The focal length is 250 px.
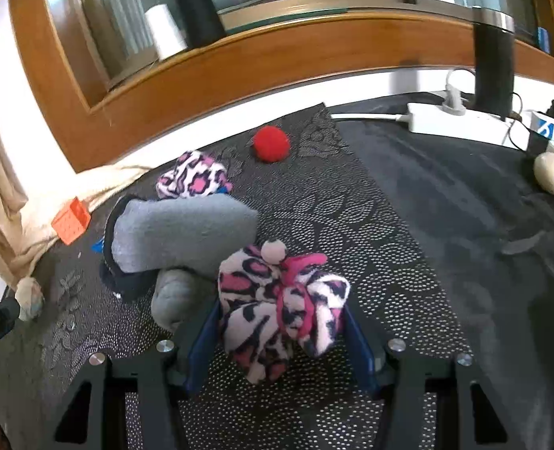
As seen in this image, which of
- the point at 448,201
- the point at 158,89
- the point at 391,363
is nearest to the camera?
the point at 391,363

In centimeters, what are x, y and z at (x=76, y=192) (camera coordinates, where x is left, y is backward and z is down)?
(38.0, -34.8, -6.7)

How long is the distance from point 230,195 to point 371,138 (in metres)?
0.179

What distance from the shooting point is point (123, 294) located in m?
0.192

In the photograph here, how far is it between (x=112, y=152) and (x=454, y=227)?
50.7cm

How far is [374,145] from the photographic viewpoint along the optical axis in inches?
10.05

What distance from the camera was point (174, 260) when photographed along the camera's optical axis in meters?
0.136

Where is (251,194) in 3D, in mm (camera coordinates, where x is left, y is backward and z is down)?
(26, -245, -30)

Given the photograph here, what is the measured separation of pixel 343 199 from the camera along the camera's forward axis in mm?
205

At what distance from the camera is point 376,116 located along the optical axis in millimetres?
296

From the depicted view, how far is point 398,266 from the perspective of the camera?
14.5 centimetres

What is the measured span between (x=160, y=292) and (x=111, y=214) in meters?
0.064

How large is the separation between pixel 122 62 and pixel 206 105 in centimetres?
26.5

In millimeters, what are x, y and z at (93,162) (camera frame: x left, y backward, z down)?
(353, -365, -124)

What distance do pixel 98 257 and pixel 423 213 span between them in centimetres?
35.7

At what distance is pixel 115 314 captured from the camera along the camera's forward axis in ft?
0.584

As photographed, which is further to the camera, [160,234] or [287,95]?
[287,95]

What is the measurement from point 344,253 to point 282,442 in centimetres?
12.7

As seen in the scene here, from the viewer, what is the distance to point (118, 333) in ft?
0.534

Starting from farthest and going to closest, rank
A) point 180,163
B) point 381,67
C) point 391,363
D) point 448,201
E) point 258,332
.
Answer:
point 381,67, point 180,163, point 448,201, point 258,332, point 391,363

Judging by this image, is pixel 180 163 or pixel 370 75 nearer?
pixel 180 163

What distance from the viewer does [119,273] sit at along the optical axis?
0.137m

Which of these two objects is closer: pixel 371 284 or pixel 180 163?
pixel 371 284
